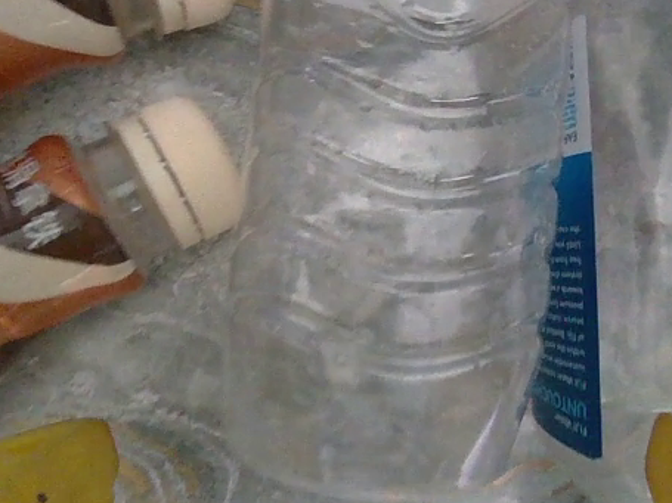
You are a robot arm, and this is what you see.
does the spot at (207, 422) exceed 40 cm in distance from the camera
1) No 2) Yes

1

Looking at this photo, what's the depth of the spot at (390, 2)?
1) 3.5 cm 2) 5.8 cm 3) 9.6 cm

3

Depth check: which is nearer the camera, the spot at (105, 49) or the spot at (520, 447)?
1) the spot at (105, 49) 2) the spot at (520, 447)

1

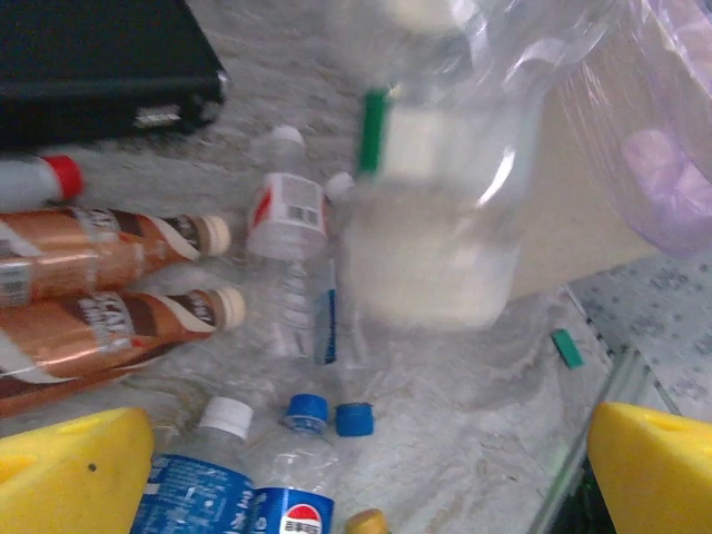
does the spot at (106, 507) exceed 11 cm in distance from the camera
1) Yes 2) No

2

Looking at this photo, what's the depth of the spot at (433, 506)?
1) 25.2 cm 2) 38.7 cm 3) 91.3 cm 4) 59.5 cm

2

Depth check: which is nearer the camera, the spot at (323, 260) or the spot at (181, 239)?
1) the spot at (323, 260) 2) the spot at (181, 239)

2

